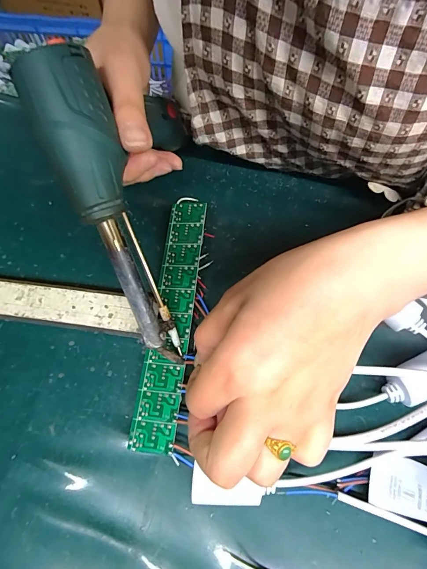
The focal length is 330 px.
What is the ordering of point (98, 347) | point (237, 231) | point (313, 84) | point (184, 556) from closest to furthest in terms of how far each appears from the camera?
point (313, 84)
point (184, 556)
point (98, 347)
point (237, 231)

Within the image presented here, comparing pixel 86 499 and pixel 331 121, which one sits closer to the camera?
pixel 331 121

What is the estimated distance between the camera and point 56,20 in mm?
873

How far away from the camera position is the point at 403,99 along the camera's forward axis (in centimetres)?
16.8

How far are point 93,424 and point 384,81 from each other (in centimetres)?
27.1

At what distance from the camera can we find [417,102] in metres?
0.167

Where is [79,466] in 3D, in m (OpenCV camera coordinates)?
(-0.091, 0.123, 0.226)

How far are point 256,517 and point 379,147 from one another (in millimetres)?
245

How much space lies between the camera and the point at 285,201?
306 mm

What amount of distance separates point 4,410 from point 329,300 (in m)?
0.234

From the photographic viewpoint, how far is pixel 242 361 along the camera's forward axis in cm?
15.9

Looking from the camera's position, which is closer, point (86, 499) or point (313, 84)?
point (313, 84)

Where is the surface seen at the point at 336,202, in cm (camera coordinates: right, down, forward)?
(11.2, -7.4, 30.4)

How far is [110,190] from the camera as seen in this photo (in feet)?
0.609

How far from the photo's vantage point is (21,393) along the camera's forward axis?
243 millimetres

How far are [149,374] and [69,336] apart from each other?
0.244ft

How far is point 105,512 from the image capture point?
21.6 centimetres

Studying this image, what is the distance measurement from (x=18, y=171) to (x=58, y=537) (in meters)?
0.295

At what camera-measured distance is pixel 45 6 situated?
3.778ft

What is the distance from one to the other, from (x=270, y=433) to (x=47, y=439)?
0.163 m

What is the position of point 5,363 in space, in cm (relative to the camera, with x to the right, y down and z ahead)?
(-15.6, 5.9, 25.0)

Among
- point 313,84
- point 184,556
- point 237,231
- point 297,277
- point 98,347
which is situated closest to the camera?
point 297,277

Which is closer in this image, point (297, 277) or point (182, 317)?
point (297, 277)
